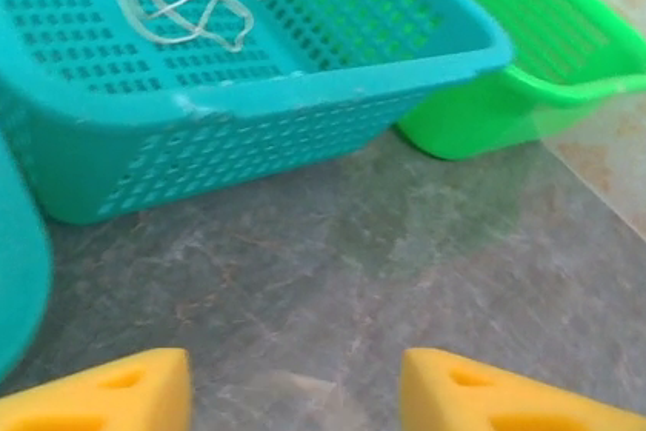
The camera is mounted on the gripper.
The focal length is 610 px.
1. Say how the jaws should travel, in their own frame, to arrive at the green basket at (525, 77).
Right by 12.6cm, down by 3.4cm, forward by 24.8cm.
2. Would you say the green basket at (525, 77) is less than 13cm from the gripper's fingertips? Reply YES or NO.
NO.
